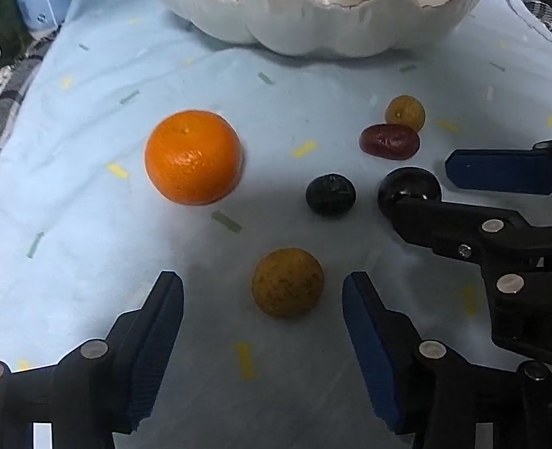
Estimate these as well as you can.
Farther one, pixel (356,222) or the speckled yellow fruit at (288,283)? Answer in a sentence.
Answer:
Of pixel (356,222) and the speckled yellow fruit at (288,283), the one with the larger depth is pixel (356,222).
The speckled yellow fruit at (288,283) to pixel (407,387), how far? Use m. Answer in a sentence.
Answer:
The straight-line distance between the speckled yellow fruit at (288,283) and pixel (407,387) is 0.065 m.
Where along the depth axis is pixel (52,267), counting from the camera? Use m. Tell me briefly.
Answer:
Pixel (52,267) is at a depth of 0.145 m.
